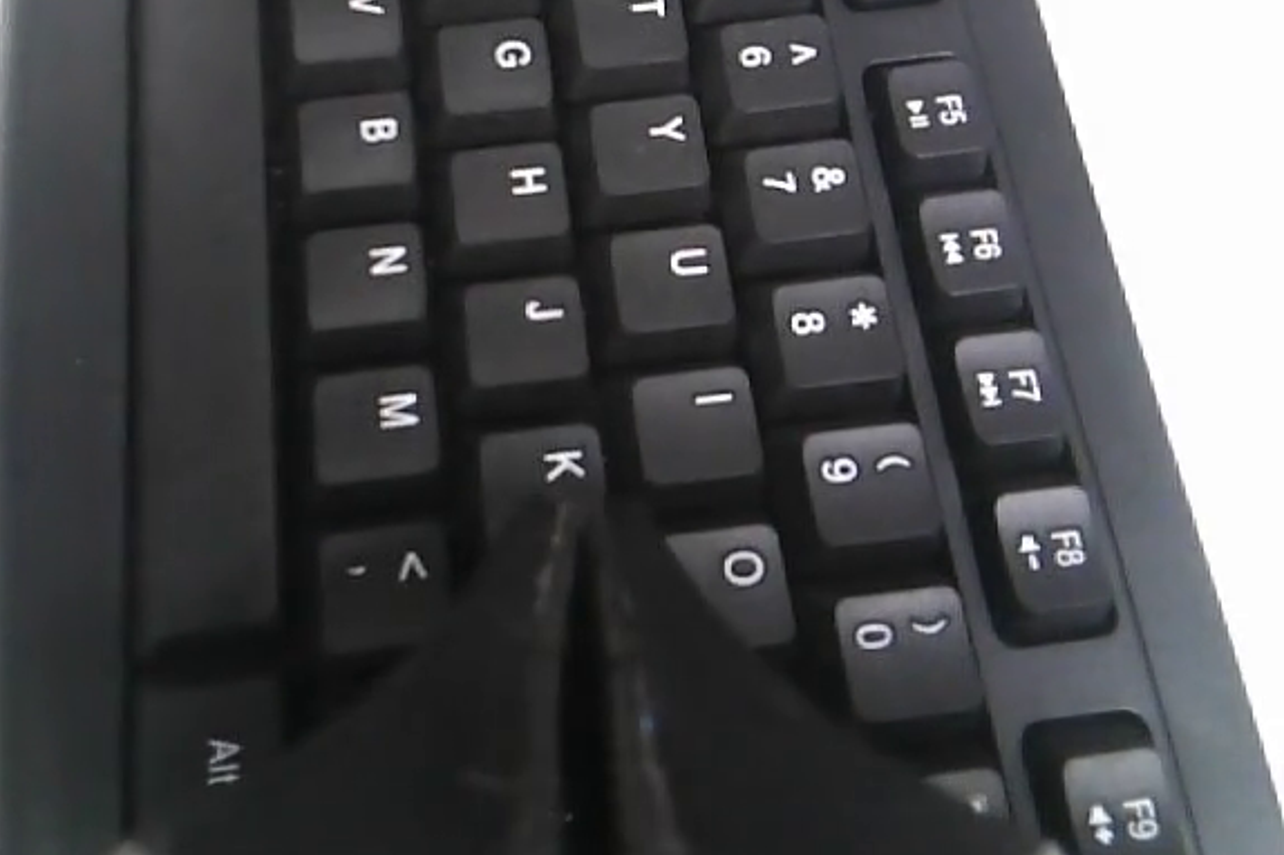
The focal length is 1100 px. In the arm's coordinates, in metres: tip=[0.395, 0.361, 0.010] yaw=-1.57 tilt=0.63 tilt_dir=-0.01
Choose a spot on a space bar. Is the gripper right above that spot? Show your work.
Space bar: pixel (206, 562)
Where the gripper would land: (579, 639)
Gap right in the image ≈ -0.042 m
Gap up in the image ≈ 0.008 m
Image right, in the arm's axes = (cos(yaw), sin(yaw)) = (cos(-1.57), sin(-1.57)) = (0.001, -1.000)
Image up, in the arm's axes = (-sin(yaw), cos(yaw)) = (1.000, 0.001)
Move = gap right × image right + gap up × image up = -0.042 × (0.001, -1.000) + 0.008 × (1.000, 0.001) = (0.008, 0.042) m
New position = tip + move = (0.395, 0.361) + (0.008, 0.042) = (0.403, 0.403) m
Distance to move = √(0.008² + 0.042²) = 0.043 m
Lined up (within 0.02 m)? 0.043 ≥ 0.02, so no
